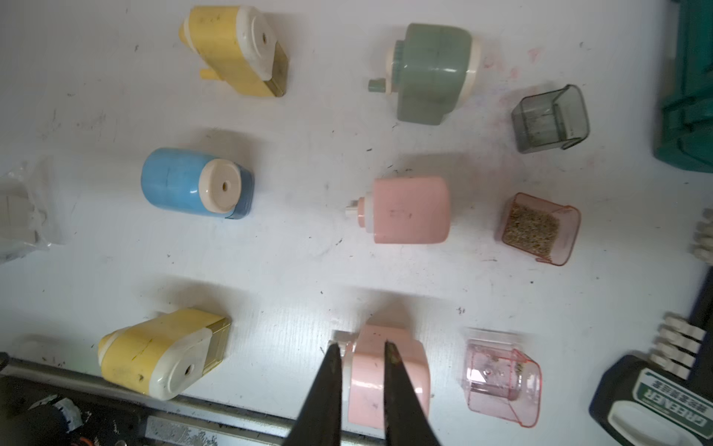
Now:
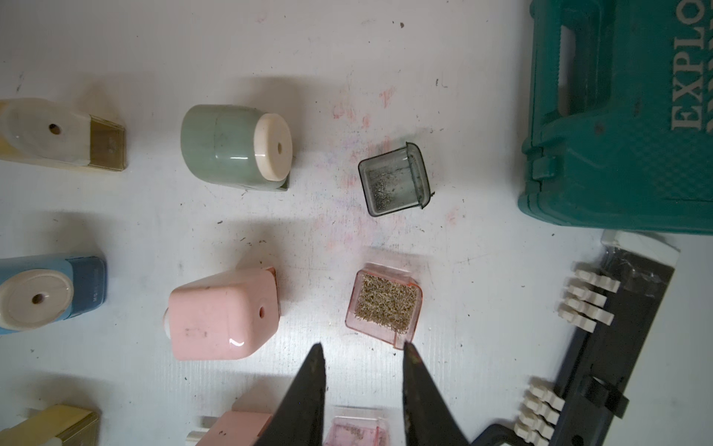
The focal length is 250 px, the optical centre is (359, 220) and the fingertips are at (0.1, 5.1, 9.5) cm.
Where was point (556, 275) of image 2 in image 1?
[687, 220]
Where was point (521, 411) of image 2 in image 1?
[656, 344]
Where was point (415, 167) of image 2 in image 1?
[559, 115]
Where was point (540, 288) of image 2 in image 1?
[672, 230]
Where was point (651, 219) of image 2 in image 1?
out of view
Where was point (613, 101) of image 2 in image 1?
out of view
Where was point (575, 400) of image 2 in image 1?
out of view
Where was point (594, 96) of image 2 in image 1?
out of view
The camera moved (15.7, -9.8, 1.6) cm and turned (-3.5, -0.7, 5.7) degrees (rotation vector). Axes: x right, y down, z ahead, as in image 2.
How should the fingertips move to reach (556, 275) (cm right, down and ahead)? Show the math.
Same point in image 1: (687, 220)
Lens distortion: small
Corrected for the turn = (687, 220) rotated by (3.5, 0.7, -5.7) degrees = (695, 171)
Parallax in x = 695 - 556 = 139 px
Pixels from centre = 695 - 359 = 336 px
Depth = (focal length · move right - pixels from centre · move ahead) / parallax = (250 · 15.7 - 336 · 1.6) / 139 = (3925 - 537.6) / 139 = 3387.4 / 139 = 24.4 cm
Right of the camera ≈ 19.3 cm
Down from the camera ≈ 5.1 cm
From the fingertips = (right, down, depth) - fingertips = (19.3, 5.1, 24.4) - (0.1, 5.1, 9.5) = (19.2, 0.0, 14.9) cm
Would the fingertips close on that exact spot? no
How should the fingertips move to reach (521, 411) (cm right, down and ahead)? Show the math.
Same point in image 1: (656, 344)
Lens distortion: small
Corrected for the turn = (656, 344) rotated by (3.5, 0.7, -5.7) degrees = (666, 298)
Parallax in x = 666 - 521 = 145 px
Pixels from centre = 666 - 359 = 307 px
Depth = (focal length · move right - pixels from centre · move ahead) / parallax = (250 · 15.7 - 307 · 1.6) / 145 = (3925 - 491.2) / 145 = 3433.8 / 145 = 23.7 cm
Right of the camera ≈ 15.4 cm
Down from the camera ≈ 17.0 cm
From the fingertips = (right, down, depth) - fingertips = (15.4, 17.0, 23.7) - (0.1, 5.1, 9.5) = (15.3, 11.9, 14.2) cm
Would the fingertips close on that exact spot? no
